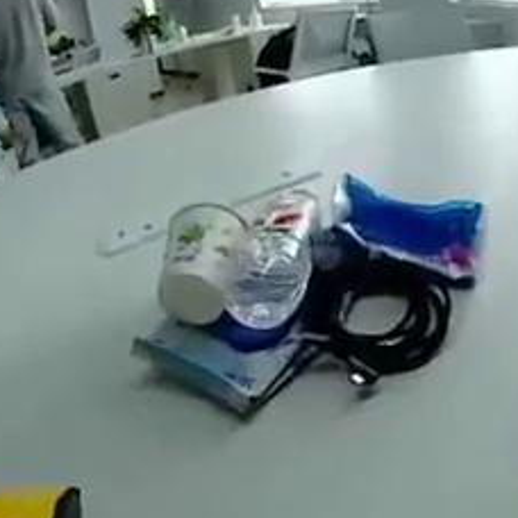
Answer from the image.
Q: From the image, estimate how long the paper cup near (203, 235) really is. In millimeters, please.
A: 97 mm
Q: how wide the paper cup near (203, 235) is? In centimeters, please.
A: 5.7 cm
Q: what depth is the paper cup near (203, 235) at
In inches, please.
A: 14.4 in
